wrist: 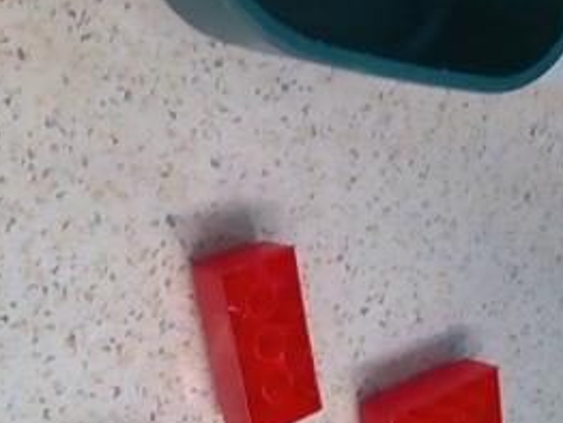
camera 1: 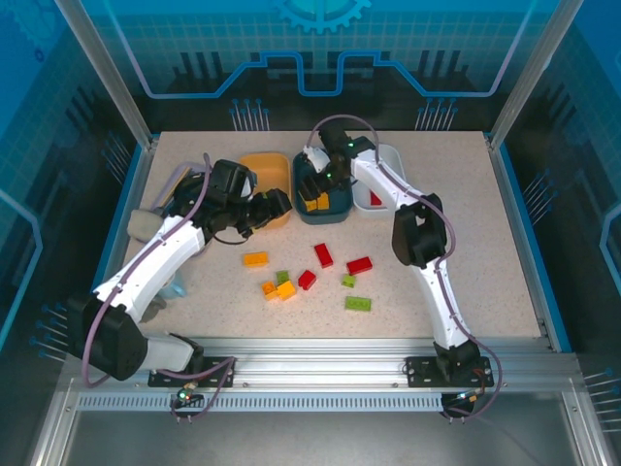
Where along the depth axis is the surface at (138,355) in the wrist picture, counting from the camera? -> Along the camera's viewing axis, the surface at (138,355) in the wrist picture is 28.9 centimeters out.
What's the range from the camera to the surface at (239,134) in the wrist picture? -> Along the camera's viewing axis, the surface at (239,134) in the wrist picture is 30.5 centimeters out.
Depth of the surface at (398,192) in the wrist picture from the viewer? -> From the lens, the surface at (398,192) in the wrist picture is about 35.1 centimeters away.
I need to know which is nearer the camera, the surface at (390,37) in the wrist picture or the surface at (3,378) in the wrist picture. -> Between the surface at (390,37) in the wrist picture and the surface at (3,378) in the wrist picture, the one more in the foreground is the surface at (3,378) in the wrist picture.
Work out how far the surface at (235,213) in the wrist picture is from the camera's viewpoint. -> Looking through the camera, the surface at (235,213) in the wrist picture is about 30.6 centimeters away.
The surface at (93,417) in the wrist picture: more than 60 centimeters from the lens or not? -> No.
